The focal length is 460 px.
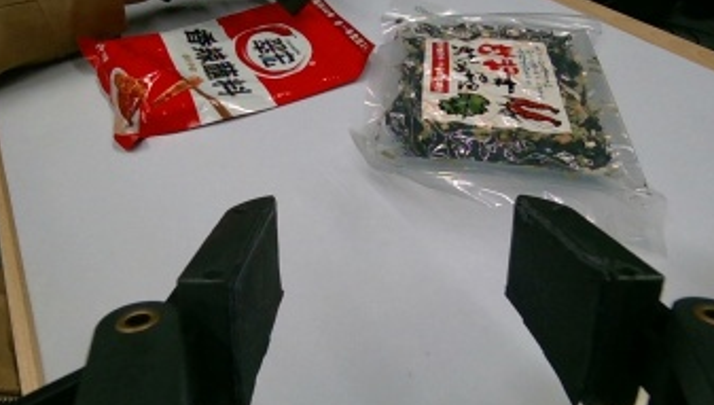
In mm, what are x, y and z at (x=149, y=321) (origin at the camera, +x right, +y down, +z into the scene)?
(-30, 17, 66)

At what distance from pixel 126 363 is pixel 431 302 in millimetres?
193

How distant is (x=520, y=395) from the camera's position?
203 mm

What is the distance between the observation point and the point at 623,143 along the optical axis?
0.973ft

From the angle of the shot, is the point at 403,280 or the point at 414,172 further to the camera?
the point at 414,172

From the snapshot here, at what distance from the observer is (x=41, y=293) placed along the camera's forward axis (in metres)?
0.242

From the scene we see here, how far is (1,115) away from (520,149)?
15.07 inches

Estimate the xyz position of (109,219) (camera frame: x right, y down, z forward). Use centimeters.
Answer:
(-15.0, 1.0, 27.7)

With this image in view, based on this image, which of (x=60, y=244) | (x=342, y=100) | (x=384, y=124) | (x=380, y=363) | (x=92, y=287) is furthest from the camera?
(x=342, y=100)

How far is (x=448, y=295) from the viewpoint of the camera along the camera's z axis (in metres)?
0.238

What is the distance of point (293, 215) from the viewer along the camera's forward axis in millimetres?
277

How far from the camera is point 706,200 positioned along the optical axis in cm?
28.0

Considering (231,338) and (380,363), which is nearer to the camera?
(231,338)

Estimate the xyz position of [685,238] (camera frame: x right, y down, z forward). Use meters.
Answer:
(0.187, 0.020, 0.261)

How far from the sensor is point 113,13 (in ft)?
1.290

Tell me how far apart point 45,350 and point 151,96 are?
0.608 feet

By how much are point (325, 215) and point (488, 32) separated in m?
0.234

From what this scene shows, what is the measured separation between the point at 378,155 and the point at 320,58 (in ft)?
0.486

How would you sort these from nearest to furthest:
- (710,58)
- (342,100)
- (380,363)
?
(380,363) < (342,100) < (710,58)

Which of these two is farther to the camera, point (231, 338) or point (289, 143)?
point (289, 143)

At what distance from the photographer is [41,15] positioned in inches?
14.28

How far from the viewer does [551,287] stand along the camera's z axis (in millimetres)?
82

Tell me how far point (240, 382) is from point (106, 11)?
41.8 cm
